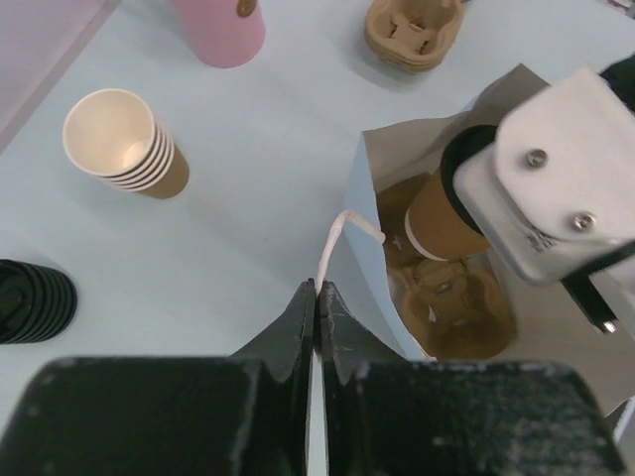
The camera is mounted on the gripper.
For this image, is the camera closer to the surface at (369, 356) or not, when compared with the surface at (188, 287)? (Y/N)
Y
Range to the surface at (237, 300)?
472 mm
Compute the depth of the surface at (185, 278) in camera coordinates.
477 mm
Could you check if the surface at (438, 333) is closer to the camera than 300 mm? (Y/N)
N
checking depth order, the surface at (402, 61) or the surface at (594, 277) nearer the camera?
The surface at (594, 277)
